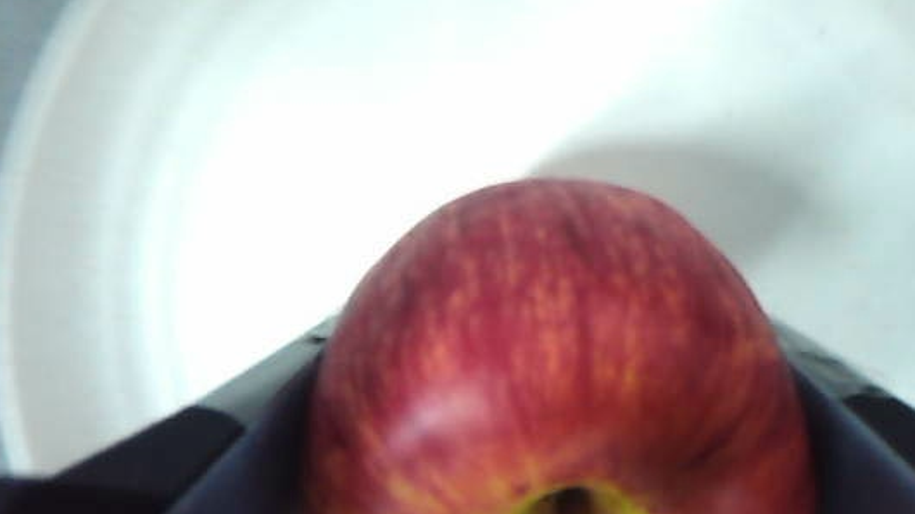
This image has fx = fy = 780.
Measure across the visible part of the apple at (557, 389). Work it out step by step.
True size ~ 6.1 cm
Endpoints: (313, 389), (795, 389)
Size in the image = 795 - 313 = 482 px
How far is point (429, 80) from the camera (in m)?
0.15
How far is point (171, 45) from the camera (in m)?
0.15
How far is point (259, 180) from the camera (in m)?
0.16
